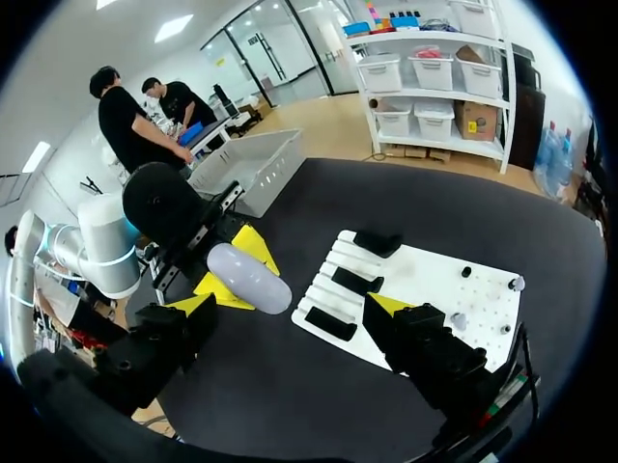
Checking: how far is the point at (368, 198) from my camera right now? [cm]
34.4 cm, roughly.
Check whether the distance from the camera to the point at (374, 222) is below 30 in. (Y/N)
Y
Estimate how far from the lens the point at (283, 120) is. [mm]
Estimated at 3057 mm.
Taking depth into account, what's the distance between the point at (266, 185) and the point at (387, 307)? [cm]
It's about 36.9 cm.
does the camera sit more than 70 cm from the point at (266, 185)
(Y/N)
N
